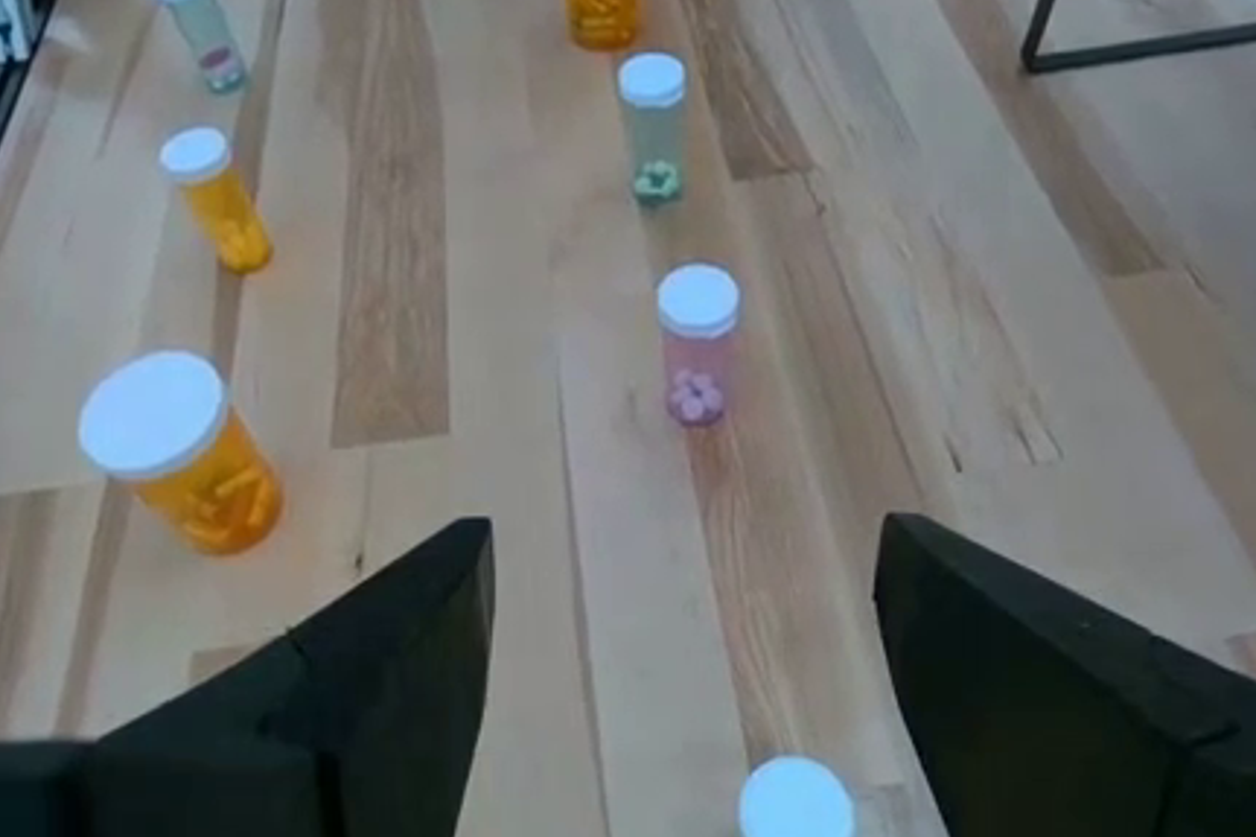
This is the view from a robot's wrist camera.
From the camera's view, does putting your hand on the left side of the pink bottle at pixel (700, 301) and pushing move the pink bottle at pixel (700, 301) toward the small medicine bottle at pixel (164, 438)?
no
I want a half-size crop that includes the small medicine bottle at pixel (164, 438). Which half do I discard, right or left?
right
